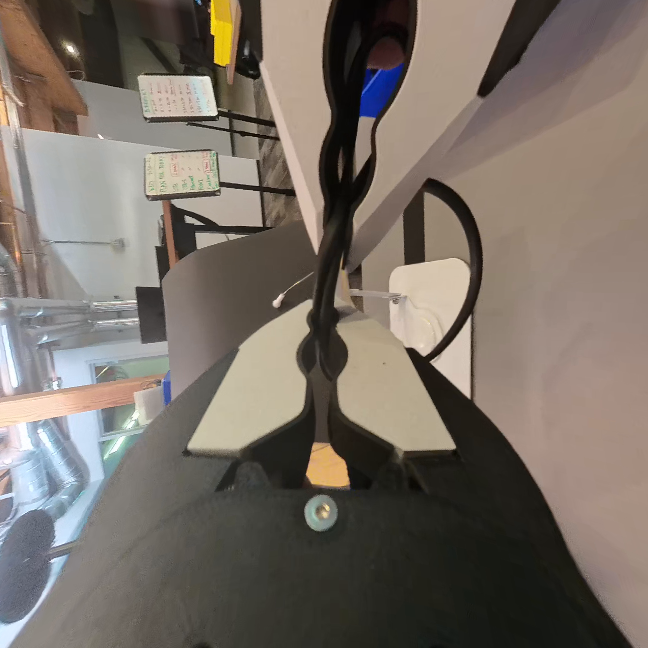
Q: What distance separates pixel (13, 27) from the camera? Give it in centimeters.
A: Approx. 376.8 centimetres.
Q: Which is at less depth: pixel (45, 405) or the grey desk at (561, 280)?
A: The grey desk at (561, 280).
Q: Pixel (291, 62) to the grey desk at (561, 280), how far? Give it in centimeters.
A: Approx. 30.2 centimetres.
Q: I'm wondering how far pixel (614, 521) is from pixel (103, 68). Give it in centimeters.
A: Approx. 793.5 centimetres.
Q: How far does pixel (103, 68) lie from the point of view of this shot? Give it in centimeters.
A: Approx. 492.3 centimetres.
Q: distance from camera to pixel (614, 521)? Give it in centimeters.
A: Approx. 24.1 centimetres.
